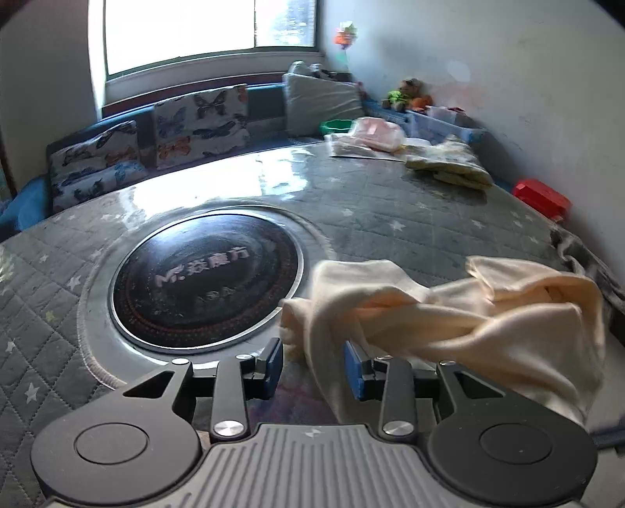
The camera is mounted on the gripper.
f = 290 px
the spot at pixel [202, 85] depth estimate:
169.7 cm
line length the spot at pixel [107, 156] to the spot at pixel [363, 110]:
175.0 cm
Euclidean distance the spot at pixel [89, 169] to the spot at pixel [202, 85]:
104.6 cm
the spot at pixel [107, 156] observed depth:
125.4 cm
